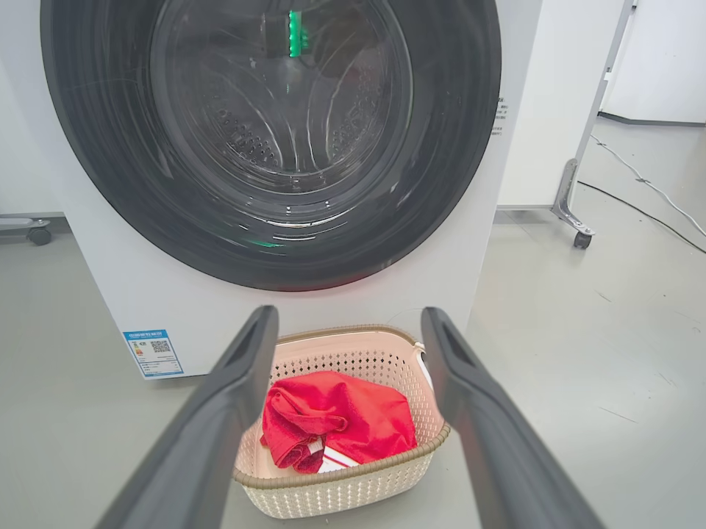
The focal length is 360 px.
Query: What's the depth of the clothes at 337,417 in this frame? Measure in cm. Answer in a sentence.
Result: The depth is 45.9 centimeters.
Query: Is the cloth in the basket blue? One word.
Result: Red
Query: Which object has the greater depth, the point at 704,208 or the point at 451,162? Tell me briefly.
Result: The point at 704,208.
Query: What depth would a depth sensor at the camera report for the point at 679,29? Measure in cm. Tell me briefly.
Result: Looks like 252.3 centimeters.
Query: Depth to the basket at 342,348, please. Measure in cm. Tell me briefly.
Result: Approximately 55.9 centimeters.
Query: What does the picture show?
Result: A gripper is positioned over a plastic basket holding red fabric, in front of a white front-loading washing machine.
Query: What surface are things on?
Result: They are on a smooth, light grey floor.
